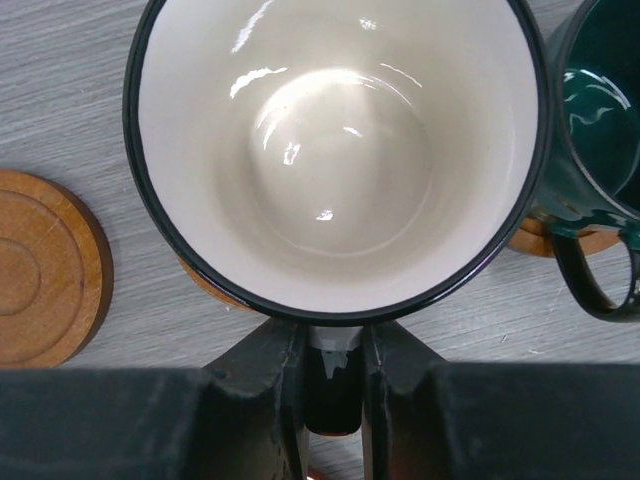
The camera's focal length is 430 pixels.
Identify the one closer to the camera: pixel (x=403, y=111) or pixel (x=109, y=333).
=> It's pixel (x=403, y=111).
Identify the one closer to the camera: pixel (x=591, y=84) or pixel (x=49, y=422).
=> It's pixel (x=49, y=422).
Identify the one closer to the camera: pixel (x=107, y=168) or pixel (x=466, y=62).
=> It's pixel (x=466, y=62).
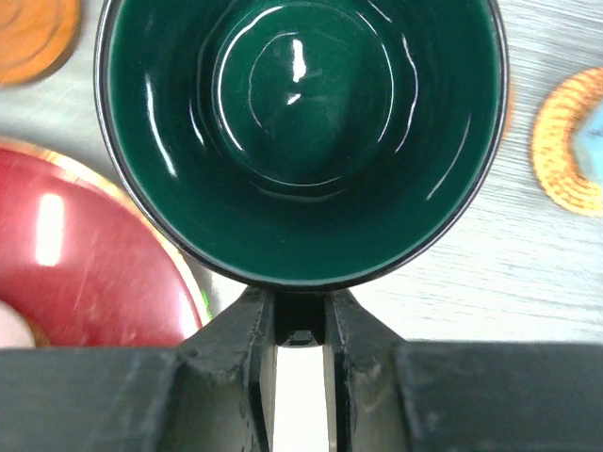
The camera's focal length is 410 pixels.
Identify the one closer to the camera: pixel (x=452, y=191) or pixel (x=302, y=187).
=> It's pixel (x=452, y=191).
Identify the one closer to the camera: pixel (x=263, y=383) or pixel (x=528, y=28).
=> It's pixel (x=263, y=383).
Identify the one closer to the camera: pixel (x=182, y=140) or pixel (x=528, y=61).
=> It's pixel (x=182, y=140).
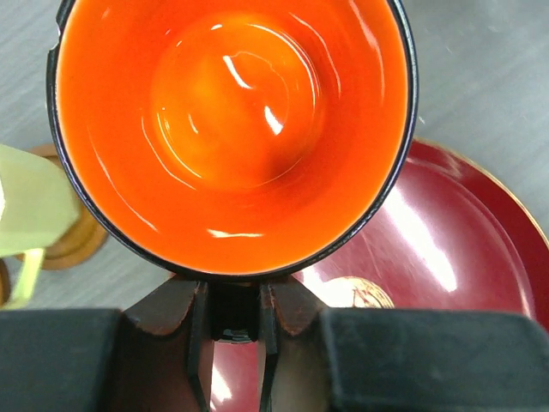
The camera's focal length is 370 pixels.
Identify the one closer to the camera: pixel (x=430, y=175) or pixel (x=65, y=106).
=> It's pixel (x=65, y=106).
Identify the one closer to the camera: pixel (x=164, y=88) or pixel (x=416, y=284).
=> It's pixel (x=164, y=88).
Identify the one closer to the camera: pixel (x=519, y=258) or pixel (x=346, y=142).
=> It's pixel (x=346, y=142).
